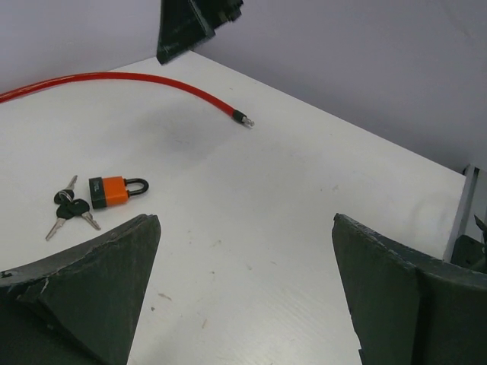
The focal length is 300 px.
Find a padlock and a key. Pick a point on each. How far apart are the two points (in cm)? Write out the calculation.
Padlock: pixel (109, 192), depth ≈ 37.1 cm
Key: pixel (80, 207), depth ≈ 36.6 cm
Difference in the image plane ≈ 3.9 cm
Depth difference = 37.1 − 36.6 = 0.5 cm
Straight-line distance = √(difference in the image plane² + depth difference²) = √(3.9² + 0.5²) = 3.9 cm
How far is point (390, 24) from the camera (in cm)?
51.5
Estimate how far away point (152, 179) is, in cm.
42.4
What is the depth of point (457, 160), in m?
0.56
